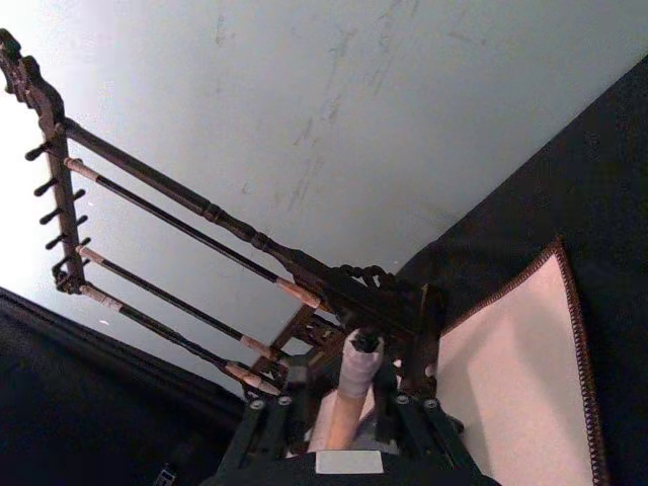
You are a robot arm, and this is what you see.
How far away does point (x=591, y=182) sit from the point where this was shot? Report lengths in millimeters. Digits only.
240
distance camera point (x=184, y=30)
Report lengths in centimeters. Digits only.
36.1
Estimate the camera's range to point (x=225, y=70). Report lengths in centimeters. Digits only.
37.8
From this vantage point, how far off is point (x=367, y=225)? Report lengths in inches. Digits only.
18.5
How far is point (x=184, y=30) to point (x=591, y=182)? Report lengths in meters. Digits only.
0.350
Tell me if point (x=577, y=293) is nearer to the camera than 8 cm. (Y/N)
N
